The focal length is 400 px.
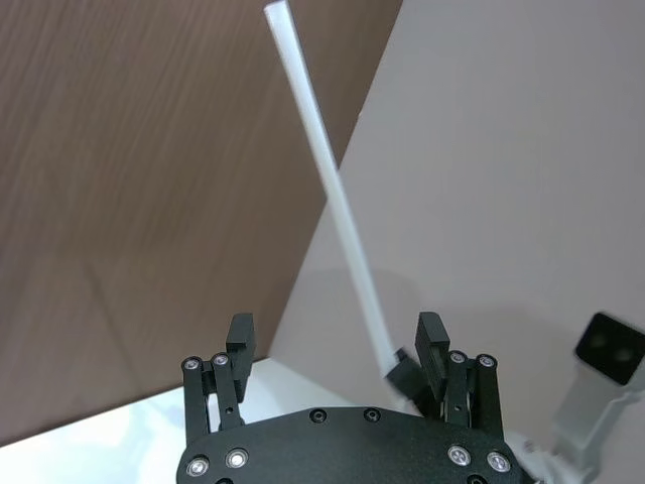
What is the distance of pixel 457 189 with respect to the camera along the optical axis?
2.020 ft

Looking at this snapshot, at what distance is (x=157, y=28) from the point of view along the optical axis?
33.7 centimetres

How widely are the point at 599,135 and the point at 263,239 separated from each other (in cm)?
47.8

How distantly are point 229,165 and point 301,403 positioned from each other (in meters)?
0.379

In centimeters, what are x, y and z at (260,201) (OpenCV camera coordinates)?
(-8.5, -6.0, 55.2)

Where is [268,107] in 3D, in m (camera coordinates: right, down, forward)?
(-0.066, -0.171, 0.495)

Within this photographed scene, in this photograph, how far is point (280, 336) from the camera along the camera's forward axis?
2.436 ft

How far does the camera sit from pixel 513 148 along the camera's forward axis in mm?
574

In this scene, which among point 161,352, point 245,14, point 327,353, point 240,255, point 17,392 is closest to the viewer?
point 17,392

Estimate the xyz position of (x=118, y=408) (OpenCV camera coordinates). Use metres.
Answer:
(-0.230, 0.186, 0.444)

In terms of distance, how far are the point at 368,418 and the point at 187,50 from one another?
14.51 inches

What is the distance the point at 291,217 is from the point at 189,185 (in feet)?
0.758

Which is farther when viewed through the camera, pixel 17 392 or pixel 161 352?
pixel 161 352

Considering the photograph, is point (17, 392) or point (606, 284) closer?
point (17, 392)

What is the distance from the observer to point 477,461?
10.5cm

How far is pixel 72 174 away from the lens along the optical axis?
1.046 ft

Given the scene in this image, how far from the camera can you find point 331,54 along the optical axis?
562 millimetres

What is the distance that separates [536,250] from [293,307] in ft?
1.344

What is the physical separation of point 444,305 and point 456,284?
36 mm

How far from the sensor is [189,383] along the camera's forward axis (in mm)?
144

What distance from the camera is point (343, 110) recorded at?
0.651 m

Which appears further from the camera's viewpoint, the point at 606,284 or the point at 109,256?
the point at 606,284

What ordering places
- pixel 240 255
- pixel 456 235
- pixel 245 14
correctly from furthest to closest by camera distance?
1. pixel 456 235
2. pixel 240 255
3. pixel 245 14
